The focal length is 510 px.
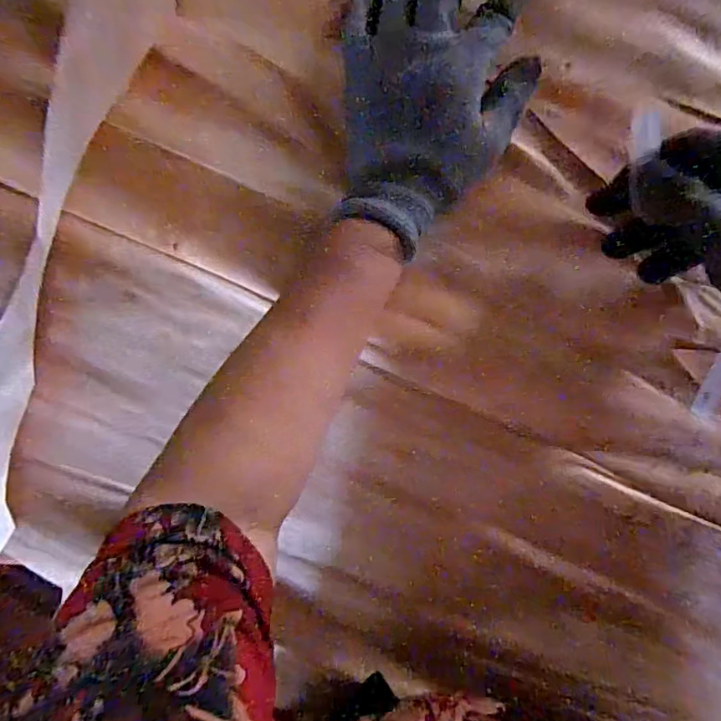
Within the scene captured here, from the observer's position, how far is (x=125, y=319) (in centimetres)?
37.8

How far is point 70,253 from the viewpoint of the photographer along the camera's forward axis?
1.205ft

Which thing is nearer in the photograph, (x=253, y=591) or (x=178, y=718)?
(x=178, y=718)

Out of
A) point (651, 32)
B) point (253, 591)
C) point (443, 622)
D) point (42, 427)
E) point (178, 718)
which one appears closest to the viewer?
point (178, 718)

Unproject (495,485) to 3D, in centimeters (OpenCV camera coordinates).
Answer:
(9.1, 8.3, 33.9)

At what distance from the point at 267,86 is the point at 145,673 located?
31.1 centimetres

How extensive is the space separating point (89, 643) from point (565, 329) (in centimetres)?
28.3

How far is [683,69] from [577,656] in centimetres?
37.1

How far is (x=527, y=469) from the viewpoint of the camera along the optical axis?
0.332 metres

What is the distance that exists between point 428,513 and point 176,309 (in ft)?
0.741

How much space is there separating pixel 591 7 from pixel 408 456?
29.7 centimetres

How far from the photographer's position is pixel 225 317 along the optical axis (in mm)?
359

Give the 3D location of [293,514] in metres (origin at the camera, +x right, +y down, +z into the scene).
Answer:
(-0.045, 0.107, 0.364)

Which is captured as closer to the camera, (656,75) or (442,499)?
(656,75)

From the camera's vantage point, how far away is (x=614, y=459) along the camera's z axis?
317mm

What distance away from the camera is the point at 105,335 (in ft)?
1.254

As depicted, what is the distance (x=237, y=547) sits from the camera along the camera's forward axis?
0.245 m

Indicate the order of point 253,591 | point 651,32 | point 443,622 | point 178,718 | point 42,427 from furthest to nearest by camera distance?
point 42,427, point 443,622, point 651,32, point 253,591, point 178,718

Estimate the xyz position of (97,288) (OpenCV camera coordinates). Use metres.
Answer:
(-0.185, -0.051, 0.374)

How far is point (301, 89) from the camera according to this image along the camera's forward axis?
0.312 metres

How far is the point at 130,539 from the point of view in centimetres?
23.0

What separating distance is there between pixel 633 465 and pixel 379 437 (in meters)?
0.164

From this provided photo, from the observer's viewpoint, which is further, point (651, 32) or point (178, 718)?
point (651, 32)
